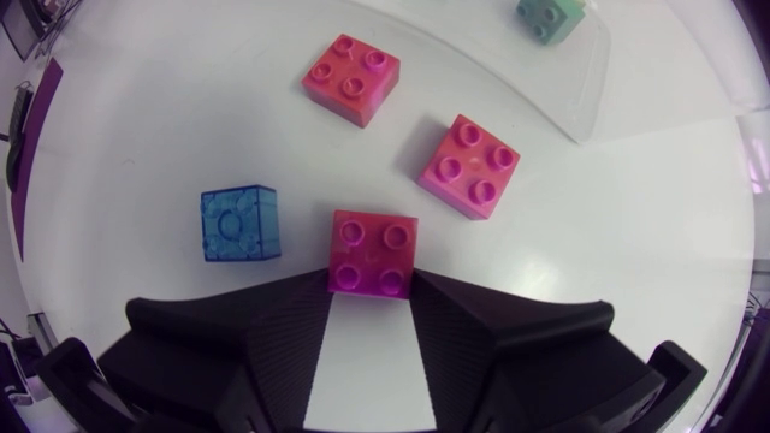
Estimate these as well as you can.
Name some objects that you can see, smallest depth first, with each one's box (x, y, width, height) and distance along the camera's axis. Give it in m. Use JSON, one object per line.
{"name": "pink toy brick", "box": [328, 210, 89, 88], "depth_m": 0.096}
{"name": "green toy brick", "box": [516, 0, 69, 46], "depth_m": 0.100}
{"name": "pink toy brick", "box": [417, 115, 103, 105], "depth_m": 0.101}
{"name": "pink toy brick", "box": [302, 34, 97, 93], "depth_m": 0.102}
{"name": "transparent blue toy brick", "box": [201, 185, 81, 77], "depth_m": 0.104}
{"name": "clear plastic tray", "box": [349, 0, 262, 142], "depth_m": 0.121}

